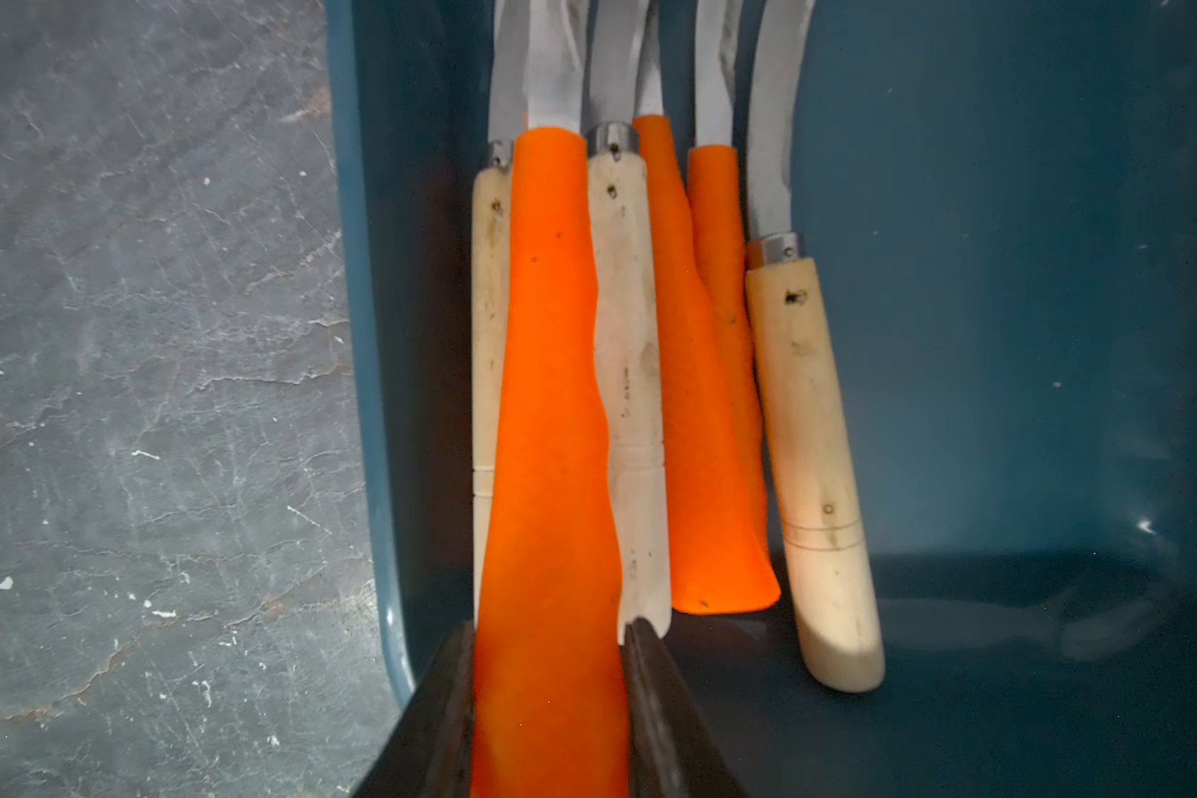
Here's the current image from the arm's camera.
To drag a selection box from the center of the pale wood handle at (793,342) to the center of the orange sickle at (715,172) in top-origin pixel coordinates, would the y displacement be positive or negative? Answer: negative
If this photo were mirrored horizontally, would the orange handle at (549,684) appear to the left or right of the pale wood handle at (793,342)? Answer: right
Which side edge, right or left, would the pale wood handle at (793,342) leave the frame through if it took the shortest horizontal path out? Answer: right
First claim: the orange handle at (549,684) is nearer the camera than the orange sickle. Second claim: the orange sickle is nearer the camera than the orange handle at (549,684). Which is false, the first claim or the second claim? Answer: the second claim
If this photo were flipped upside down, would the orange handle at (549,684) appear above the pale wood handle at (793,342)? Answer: yes
